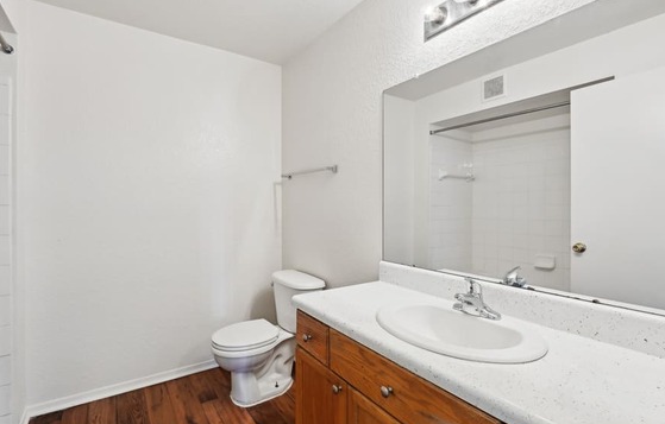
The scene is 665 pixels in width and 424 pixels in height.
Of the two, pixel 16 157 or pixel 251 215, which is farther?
pixel 251 215

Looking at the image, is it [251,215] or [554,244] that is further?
[251,215]

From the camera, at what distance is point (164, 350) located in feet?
6.95

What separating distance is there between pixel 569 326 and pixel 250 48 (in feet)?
7.80

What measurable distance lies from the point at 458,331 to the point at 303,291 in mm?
1065

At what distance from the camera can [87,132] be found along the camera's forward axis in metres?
1.84

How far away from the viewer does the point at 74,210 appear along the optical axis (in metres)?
1.81

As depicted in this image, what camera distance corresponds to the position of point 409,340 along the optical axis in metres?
0.96

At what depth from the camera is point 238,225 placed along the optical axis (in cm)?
240

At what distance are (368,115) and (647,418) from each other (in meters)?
1.54

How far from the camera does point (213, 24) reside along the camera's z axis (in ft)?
6.51

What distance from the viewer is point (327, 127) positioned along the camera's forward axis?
2.12 m

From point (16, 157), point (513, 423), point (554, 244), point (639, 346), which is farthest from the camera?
point (16, 157)

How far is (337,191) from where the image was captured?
2061 mm

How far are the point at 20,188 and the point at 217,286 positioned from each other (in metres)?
1.26

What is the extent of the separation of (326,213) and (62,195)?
1.56 meters

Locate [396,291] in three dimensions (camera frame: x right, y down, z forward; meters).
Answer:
(0.29, 0.37, 1.53)

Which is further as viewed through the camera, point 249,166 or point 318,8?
point 249,166

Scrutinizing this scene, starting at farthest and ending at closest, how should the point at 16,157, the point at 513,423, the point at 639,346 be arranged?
the point at 16,157
the point at 639,346
the point at 513,423

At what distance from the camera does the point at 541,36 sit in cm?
115

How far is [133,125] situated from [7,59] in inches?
24.7

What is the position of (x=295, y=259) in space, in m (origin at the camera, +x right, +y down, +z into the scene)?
(-0.29, 0.36, 2.45)

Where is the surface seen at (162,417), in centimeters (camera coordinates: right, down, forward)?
(-94, 113, 175)
